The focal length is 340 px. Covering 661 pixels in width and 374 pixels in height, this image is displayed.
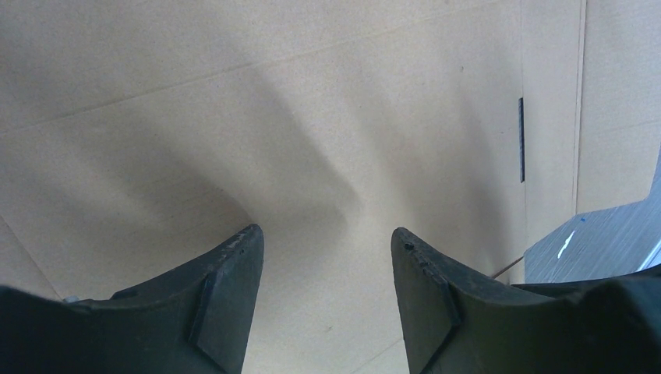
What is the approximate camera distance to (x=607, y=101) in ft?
0.84

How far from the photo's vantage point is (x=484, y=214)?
220 millimetres

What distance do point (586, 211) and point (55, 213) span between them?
358 mm

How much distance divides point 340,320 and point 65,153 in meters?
0.15

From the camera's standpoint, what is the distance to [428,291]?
0.09 m

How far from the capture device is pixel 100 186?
0.384ft

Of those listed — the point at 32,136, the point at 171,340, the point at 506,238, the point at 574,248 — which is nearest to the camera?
the point at 171,340

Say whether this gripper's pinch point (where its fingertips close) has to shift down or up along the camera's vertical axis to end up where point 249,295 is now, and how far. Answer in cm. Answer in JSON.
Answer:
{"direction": "down", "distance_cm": 2.1}

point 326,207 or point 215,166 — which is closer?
point 215,166

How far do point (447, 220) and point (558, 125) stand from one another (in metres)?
0.11

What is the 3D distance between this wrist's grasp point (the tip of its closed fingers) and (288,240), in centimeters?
2.0

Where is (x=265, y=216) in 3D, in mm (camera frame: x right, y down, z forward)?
(-29, 12, 149)

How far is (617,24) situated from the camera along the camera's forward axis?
0.24m

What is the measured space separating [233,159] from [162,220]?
3.6 centimetres

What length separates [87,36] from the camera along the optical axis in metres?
0.10

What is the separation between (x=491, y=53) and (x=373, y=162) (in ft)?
0.31

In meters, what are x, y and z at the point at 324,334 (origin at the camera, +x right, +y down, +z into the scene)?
(-0.003, 0.079, 0.183)

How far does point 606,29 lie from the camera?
0.23 m

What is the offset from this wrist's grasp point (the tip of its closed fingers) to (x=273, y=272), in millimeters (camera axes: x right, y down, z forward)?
(-24, 21, 8)

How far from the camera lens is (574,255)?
0.971ft

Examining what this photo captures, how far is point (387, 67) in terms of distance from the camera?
158 millimetres

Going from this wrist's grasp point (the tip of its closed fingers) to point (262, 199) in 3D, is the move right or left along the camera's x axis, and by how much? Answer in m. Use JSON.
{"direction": "left", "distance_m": 0.027}

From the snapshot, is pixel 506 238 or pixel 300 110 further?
pixel 506 238

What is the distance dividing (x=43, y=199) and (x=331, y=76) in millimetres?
115

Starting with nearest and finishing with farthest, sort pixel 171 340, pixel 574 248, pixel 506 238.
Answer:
1. pixel 171 340
2. pixel 506 238
3. pixel 574 248

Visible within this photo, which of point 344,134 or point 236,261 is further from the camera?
point 344,134

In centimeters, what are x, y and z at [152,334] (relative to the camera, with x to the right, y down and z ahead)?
(-3.0, 2.5, 5.7)
